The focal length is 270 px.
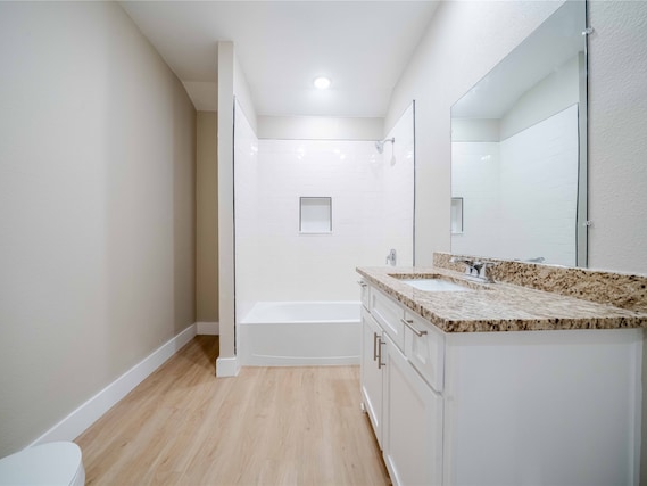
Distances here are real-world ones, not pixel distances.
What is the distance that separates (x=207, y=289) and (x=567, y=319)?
3229mm

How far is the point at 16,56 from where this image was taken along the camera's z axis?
1172mm

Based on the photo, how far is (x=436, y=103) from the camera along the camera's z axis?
190cm

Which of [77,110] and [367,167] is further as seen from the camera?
[367,167]

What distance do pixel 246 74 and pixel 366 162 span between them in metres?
1.60

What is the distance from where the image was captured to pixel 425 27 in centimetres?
200

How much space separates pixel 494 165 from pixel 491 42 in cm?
61

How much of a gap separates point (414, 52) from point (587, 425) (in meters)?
2.54

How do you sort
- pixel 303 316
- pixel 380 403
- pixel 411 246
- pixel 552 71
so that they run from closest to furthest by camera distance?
pixel 552 71 < pixel 380 403 < pixel 411 246 < pixel 303 316

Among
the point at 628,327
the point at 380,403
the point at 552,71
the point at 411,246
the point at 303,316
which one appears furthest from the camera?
the point at 303,316

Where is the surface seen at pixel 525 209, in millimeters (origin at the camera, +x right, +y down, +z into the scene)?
(859, -139, 1158)

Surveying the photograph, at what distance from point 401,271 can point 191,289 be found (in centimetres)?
245

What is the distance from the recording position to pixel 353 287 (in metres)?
3.33

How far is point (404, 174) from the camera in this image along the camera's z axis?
2.55 metres

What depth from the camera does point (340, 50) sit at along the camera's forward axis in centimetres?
222

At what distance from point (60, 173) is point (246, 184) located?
4.65 ft

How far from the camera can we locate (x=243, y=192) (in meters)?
2.56

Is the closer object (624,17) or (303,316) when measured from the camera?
(624,17)

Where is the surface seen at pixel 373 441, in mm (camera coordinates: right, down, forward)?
(271, 1073, 1472)

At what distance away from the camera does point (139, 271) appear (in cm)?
204

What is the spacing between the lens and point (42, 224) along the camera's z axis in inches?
50.9

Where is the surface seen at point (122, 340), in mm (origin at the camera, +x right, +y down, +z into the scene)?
(-1376, 669, 1846)

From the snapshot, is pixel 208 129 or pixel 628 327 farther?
pixel 208 129
